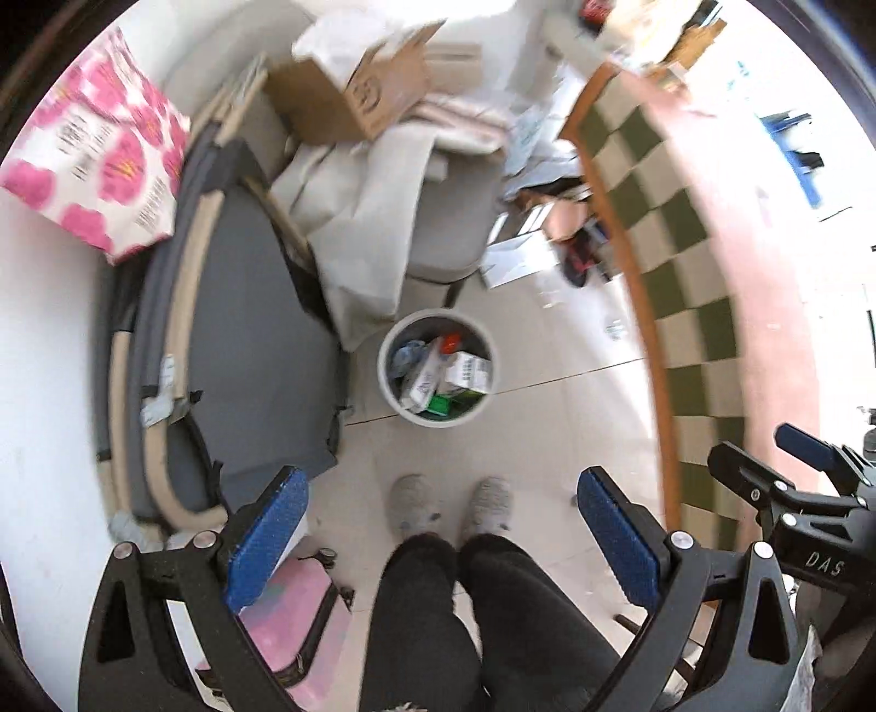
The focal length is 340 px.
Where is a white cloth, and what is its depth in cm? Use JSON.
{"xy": [372, 214], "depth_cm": 43.9}
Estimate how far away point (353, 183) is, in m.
0.433
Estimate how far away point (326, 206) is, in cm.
44.9
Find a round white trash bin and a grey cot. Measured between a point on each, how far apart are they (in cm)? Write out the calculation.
Round white trash bin: pixel (387, 377), depth ~ 69.7 cm
Grey cot: pixel (247, 339), depth ~ 35.9 cm
Offset in the image plane ~ 13.5 cm
Depth offset = 69.7 - 35.9 = 33.8 cm
Straight-line distance = sqrt(offset in the image plane**2 + depth offset**2) = sqrt(13.5**2 + 33.8**2) = 36.4 cm
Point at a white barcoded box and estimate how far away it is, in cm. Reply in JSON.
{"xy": [468, 372], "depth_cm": 68.4}
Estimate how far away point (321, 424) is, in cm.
72.8
